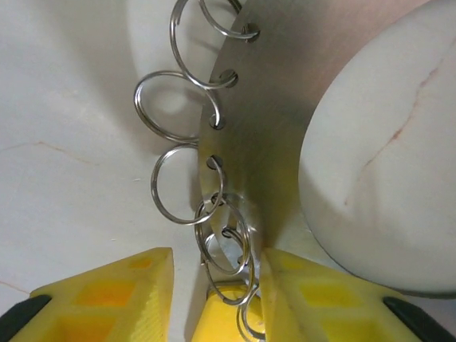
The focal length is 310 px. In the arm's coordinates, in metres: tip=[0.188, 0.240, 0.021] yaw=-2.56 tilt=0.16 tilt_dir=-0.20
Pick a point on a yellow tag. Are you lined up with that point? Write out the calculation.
Yellow tag: at (227, 320)
Where the gripper would land: (219, 250)
Offset right in the image ≈ 0.004 m
Offset up in the image ≈ -0.027 m
Image right, in the arm's axes = (cos(yaw), sin(yaw)) = (cos(-2.56), sin(-2.56)) = (-0.836, -0.549)
Image up, in the arm's axes = (-sin(yaw), cos(yaw)) = (0.549, -0.836)
Move = offset right × image right + offset up × image up = 0.004 × (-0.836, -0.549) + (-0.027) × (0.549, -0.836) = (-0.018, 0.020) m
New position = tip + move = (0.188, 0.240) + (-0.018, 0.020) = (0.170, 0.260) m
Distance to move = √((-0.018)² + 0.020²) = 0.027 m
Lined up (within 0.02 m)? 0.027 ≥ 0.02, so no
